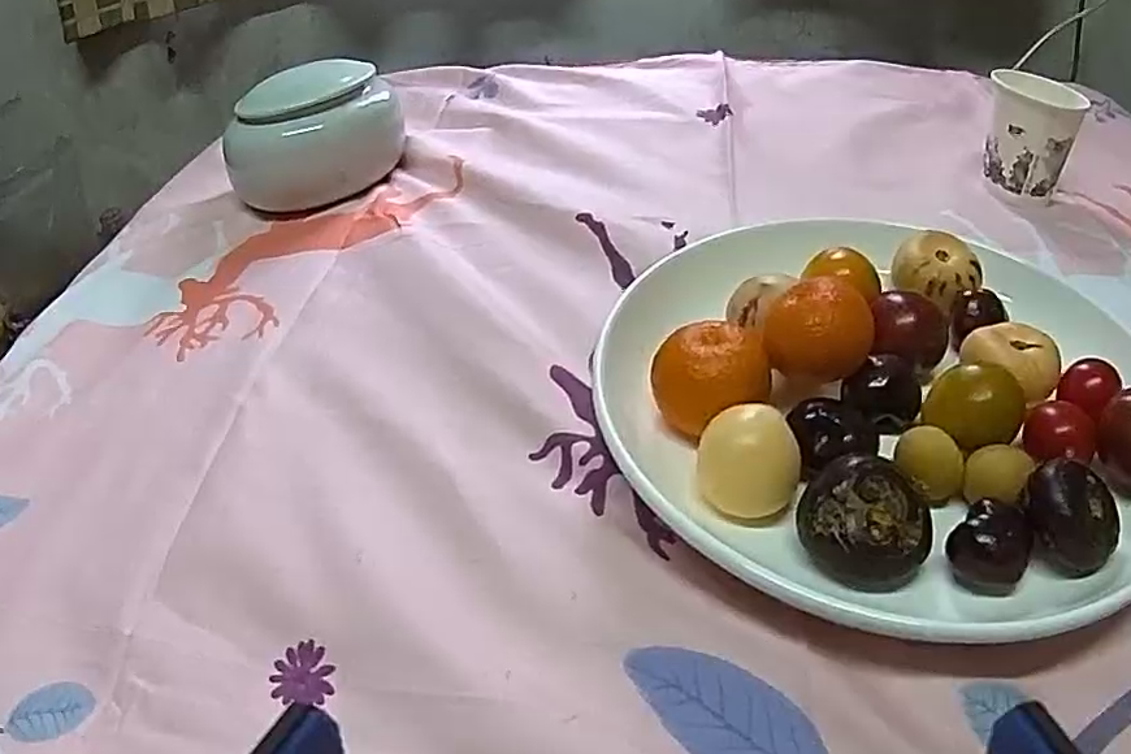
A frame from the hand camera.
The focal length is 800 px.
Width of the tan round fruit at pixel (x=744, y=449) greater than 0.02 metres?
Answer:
Yep.
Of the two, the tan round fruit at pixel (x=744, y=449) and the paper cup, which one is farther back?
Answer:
paper cup
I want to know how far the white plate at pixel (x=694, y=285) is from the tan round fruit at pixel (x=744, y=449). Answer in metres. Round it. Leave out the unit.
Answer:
0.13
